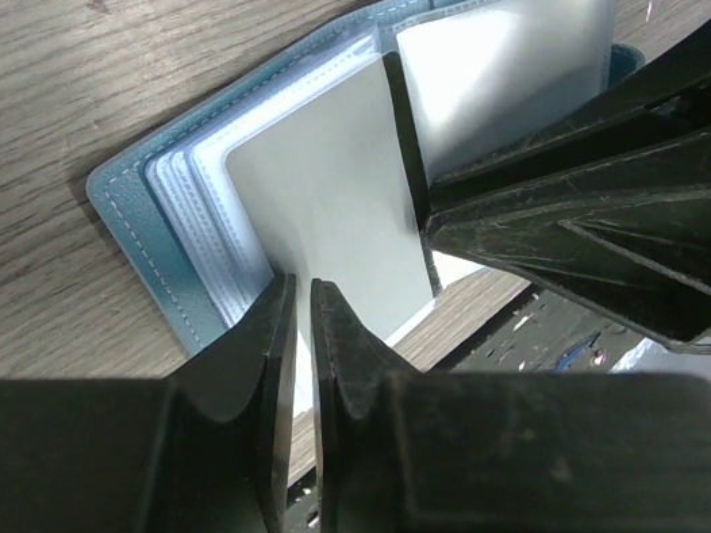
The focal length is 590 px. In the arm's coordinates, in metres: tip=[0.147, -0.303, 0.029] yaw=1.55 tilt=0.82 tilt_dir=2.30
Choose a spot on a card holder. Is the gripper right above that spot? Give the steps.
Card holder: pixel (143, 213)
Spot straight below the gripper: (259, 267)
Offset right in the picture ≈ -0.035 m
Offset up in the picture ≈ 0.026 m
Picture right, in the arm's axes = (cos(yaw), sin(yaw)) = (cos(1.55), sin(1.55)) = (0.021, 1.000)
Picture up, in the arm's axes = (-sin(yaw), cos(yaw)) = (-1.000, 0.021)
Move = offset right × picture right + offset up × picture up = -0.035 × (0.021, 1.000) + 0.026 × (-1.000, 0.021) = (-0.027, -0.034) m
Goal = tip + move = (0.147, -0.303) + (-0.027, -0.034) = (0.120, -0.337) m
Distance to move = √((-0.027)² + (-0.034)²) = 0.043 m
Lined up (within 0.02 m)? 0.043 ≥ 0.02, so no
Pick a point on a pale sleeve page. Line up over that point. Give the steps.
Pale sleeve page: pixel (331, 191)
Spot straight below the gripper: (259, 267)
Offset right in the picture ≈ 0.013 m
Offset up in the picture ≈ 0.024 m
Picture right, in the arm's axes = (cos(yaw), sin(yaw)) = (cos(1.55), sin(1.55)) = (0.021, 1.000)
Picture up, in the arm's axes = (-sin(yaw), cos(yaw)) = (-1.000, 0.021)
Move = offset right × picture right + offset up × picture up = 0.013 × (0.021, 1.000) + 0.024 × (-1.000, 0.021) = (-0.024, 0.014) m
Goal = tip + move = (0.147, -0.303) + (-0.024, 0.014) = (0.123, -0.289) m
Distance to move = √((-0.024)² + 0.014²) = 0.028 m
Lined up before the move (within 0.02 m)? 0.028 ≥ 0.02, so no
